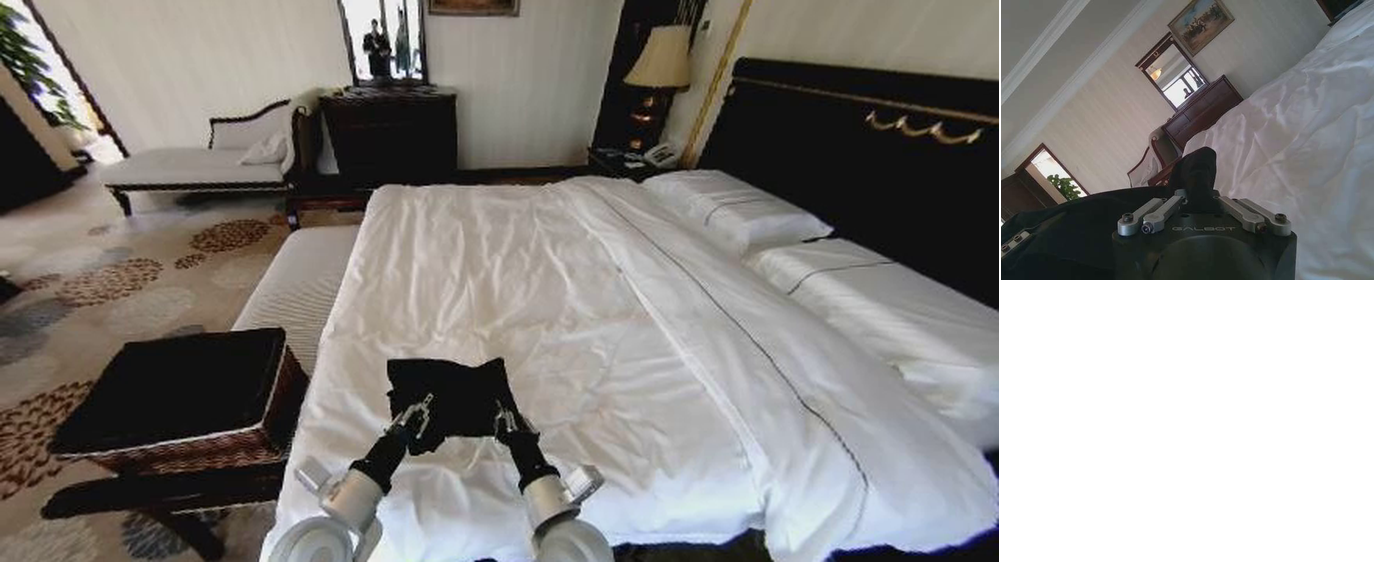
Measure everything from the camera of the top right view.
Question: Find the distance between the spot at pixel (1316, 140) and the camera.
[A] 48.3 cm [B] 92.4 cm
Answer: [A] 48.3 cm

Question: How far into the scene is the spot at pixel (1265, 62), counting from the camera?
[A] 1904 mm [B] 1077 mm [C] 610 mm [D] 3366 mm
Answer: [D] 3366 mm

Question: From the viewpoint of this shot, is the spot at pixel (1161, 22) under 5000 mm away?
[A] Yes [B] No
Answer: [A] Yes

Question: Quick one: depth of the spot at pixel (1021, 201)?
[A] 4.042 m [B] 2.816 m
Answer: [A] 4.042 m

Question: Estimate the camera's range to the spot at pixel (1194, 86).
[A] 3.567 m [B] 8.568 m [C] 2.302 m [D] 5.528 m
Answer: [A] 3.567 m

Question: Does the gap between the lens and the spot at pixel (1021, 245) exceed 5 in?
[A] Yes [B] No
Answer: [A] Yes

